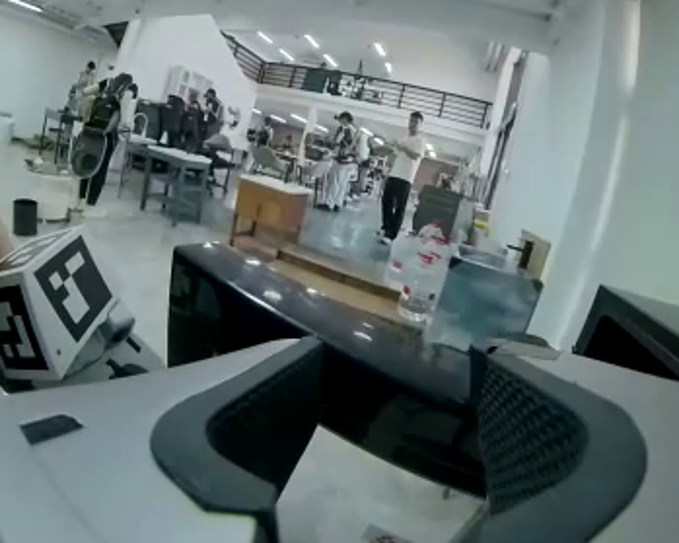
Quick one: depth of pixel (234, 119)?
A: 8.58 m
B: 4.06 m
C: 1.92 m
B
How far from the camera would you say pixel (528, 244) is?
A: 1.44 m
B: 3.06 m
C: 6.51 m
D: 0.68 m
A
Judging by depth only, is pixel (506, 111) nearer to the viewer than pixel (506, 226)?
A: No
B: Yes
A
4 m — is pixel (154, 302) closer than that to the camera?
A: Yes
B: No
A
For this image, determine the depth of pixel (300, 248).
A: 4.53 m
B: 2.57 m
C: 1.46 m
D: 0.83 m
B
From the camera, how far is pixel (460, 8)?
A: 1.75 m
B: 3.63 m
A
how far is pixel (528, 244) from pixel (460, 8) in real life
A: 2.18 m
B: 1.48 m
A
